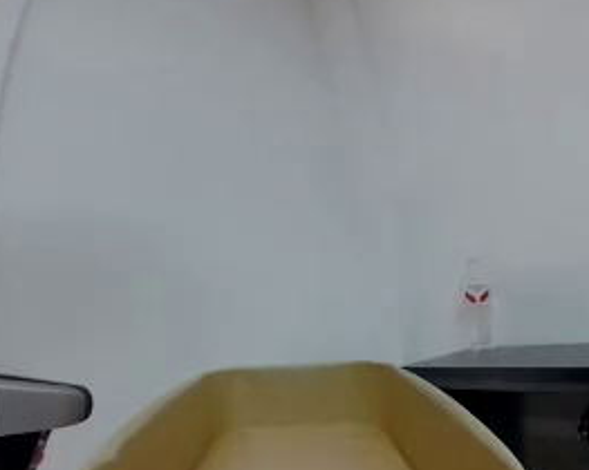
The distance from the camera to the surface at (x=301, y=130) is 107.4 cm.
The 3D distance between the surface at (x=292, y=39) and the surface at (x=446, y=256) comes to 90.7 cm.
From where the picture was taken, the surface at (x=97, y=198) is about 65.6 cm away.
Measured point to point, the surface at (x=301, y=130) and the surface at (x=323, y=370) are 97.9 cm apart.
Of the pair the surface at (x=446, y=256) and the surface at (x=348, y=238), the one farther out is the surface at (x=348, y=238).
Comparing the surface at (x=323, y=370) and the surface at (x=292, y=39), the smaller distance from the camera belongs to the surface at (x=323, y=370).
